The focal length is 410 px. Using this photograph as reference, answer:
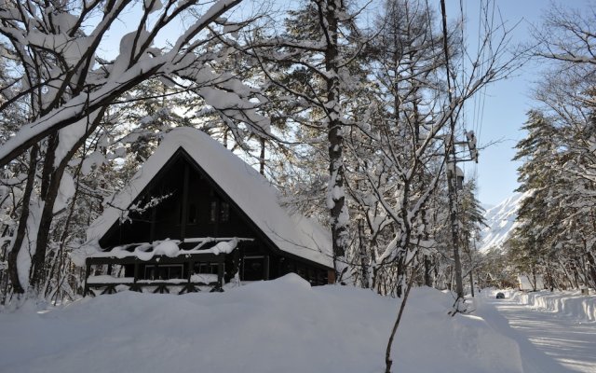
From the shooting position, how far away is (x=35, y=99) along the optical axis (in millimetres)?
8969

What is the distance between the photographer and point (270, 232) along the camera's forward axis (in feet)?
42.2

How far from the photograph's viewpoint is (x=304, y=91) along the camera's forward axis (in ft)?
44.1

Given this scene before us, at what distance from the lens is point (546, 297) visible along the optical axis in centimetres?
3400

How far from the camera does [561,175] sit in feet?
84.9

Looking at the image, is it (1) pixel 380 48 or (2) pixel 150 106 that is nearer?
(1) pixel 380 48

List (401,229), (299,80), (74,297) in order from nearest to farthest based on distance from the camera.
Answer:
(401,229) < (299,80) < (74,297)

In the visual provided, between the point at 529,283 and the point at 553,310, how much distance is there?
5503 cm

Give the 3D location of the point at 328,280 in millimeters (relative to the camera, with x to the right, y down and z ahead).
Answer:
(1475, 4561, 19750)

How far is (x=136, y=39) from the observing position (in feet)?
14.2

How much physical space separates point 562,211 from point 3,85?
32812 mm

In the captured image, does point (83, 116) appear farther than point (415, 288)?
No

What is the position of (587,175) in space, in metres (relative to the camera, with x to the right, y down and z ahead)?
(12.53, -0.46, 17.56)

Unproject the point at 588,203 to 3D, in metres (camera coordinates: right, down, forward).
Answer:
(13.70, 0.81, 19.14)

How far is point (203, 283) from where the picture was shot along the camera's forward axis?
13.1 m

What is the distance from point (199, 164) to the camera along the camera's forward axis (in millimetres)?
13867

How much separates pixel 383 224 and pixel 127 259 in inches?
345

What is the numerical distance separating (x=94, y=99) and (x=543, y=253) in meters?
41.3

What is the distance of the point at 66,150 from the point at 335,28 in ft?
29.1

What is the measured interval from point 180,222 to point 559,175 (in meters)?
25.6

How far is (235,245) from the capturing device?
13.3 metres

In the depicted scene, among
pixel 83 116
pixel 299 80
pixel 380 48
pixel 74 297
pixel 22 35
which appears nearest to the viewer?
pixel 83 116

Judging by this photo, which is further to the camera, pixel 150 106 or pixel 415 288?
pixel 150 106
